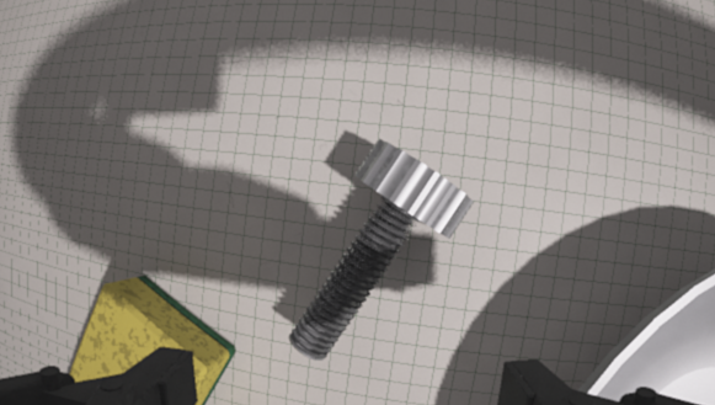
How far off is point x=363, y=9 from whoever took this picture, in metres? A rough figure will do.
It's about 0.17 metres away.
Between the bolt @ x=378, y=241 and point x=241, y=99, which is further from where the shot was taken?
It would be point x=241, y=99.
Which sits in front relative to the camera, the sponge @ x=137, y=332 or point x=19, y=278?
the sponge @ x=137, y=332
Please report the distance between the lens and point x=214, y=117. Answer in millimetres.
It's roughly 182 millimetres from the lens.
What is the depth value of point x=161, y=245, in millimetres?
The camera is 185 millimetres from point x=161, y=245.
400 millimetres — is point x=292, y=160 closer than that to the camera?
Yes
